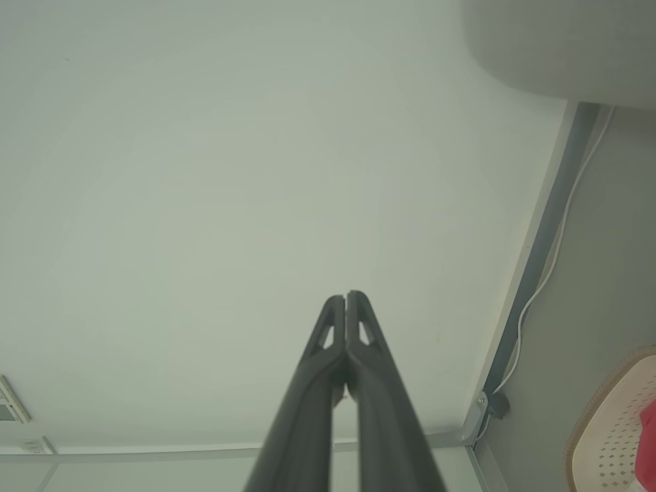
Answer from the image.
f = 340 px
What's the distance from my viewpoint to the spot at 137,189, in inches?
24.9
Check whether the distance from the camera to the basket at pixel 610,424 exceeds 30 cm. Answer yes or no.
Yes.
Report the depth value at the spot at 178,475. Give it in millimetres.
886
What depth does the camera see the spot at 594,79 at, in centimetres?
24.2
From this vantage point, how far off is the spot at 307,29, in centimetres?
54.6
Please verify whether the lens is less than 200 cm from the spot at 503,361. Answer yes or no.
Yes.
